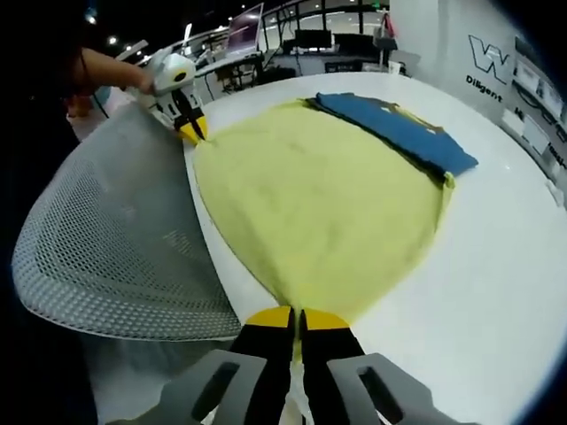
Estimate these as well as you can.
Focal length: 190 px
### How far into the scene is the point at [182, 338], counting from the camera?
The point at [182, 338] sits 7.9 cm from the camera.

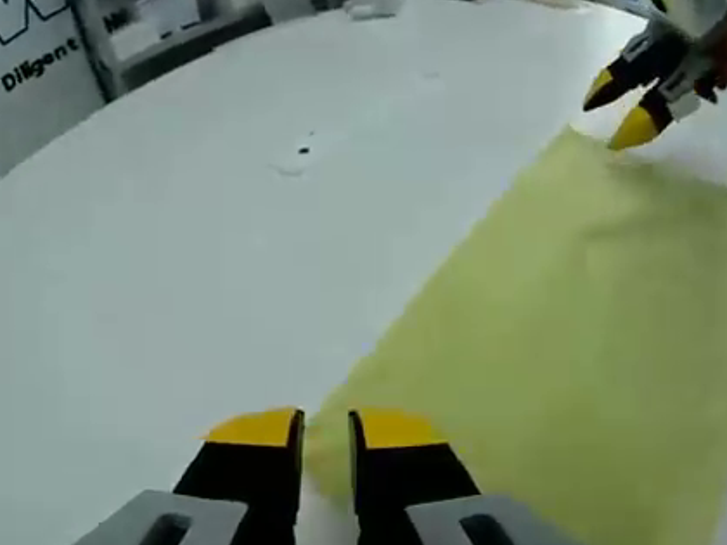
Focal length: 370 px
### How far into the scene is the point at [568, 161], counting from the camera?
The point at [568, 161] sits 28.5 cm from the camera.

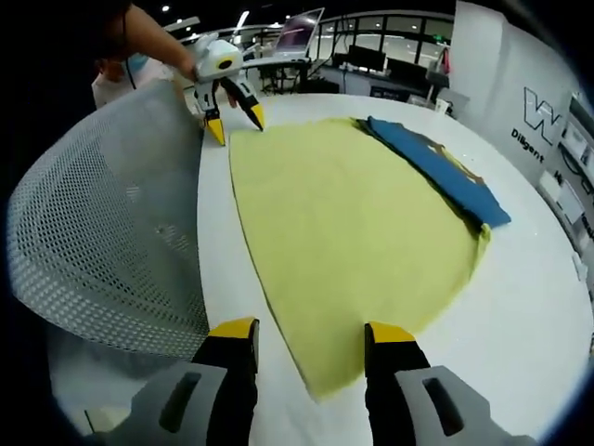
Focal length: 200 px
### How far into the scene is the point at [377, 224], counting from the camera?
The point at [377, 224] sits 18.3 cm from the camera.

